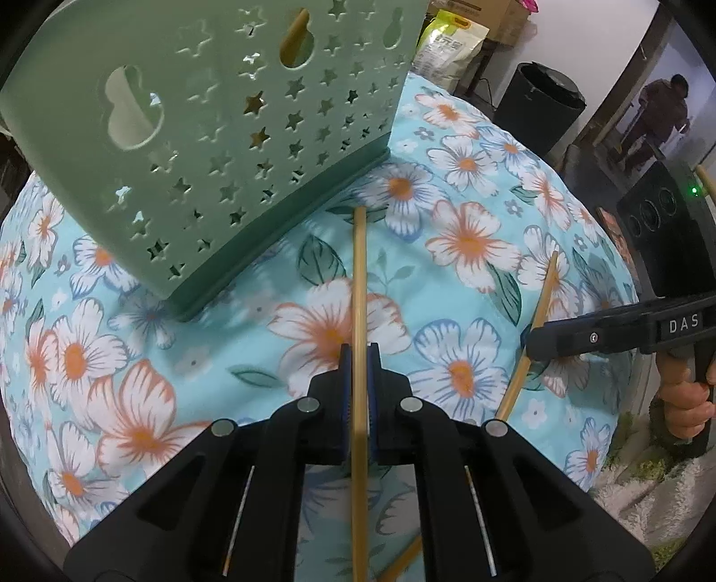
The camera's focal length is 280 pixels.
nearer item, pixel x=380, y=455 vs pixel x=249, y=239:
Pixel x=380, y=455
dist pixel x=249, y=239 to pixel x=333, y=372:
7.6cm
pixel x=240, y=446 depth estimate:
6.3cm
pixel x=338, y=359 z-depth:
11.8cm
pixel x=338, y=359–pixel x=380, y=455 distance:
5.6cm
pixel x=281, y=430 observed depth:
6.6cm
